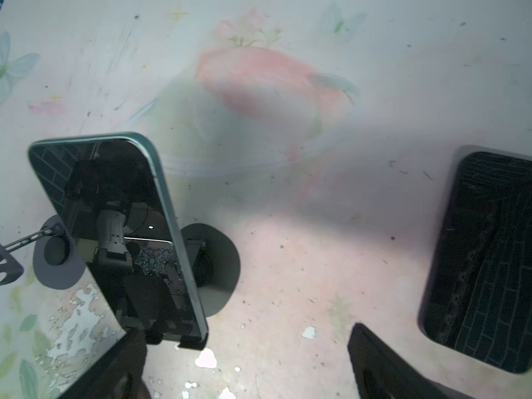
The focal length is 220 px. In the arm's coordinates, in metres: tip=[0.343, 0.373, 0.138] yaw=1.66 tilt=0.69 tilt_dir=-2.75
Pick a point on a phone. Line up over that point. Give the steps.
Phone: at (99, 175)
Spot straight below the gripper: (273, 291)
Offset right in the image ≈ -0.069 m
Offset up in the image ≈ 0.069 m
Image right, in the arm's axes = (cos(yaw), sin(yaw)) = (cos(1.66), sin(1.66)) = (-0.089, 0.996)
Image up, in the arm's axes = (-sin(yaw), cos(yaw)) = (-0.996, -0.089)
Move = offset right × image right + offset up × image up = -0.069 × (-0.089, 0.996) + 0.069 × (-0.996, -0.089) = (-0.063, -0.075) m
New position = tip + move = (0.343, 0.373) + (-0.063, -0.075) = (0.280, 0.298) m
Length of the move = √((-0.063)² + (-0.075)²) = 0.098 m
Lined up already (within 0.02 m)? 0.098 ≥ 0.02, so no
